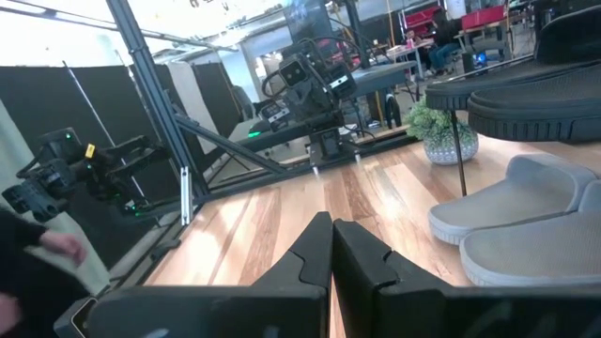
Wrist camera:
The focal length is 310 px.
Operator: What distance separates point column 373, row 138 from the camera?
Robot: 0.82 m
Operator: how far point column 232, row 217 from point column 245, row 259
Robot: 0.19 m
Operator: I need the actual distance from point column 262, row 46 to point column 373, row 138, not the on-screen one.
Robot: 4.33 m
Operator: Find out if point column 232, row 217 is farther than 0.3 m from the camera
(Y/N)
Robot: Y
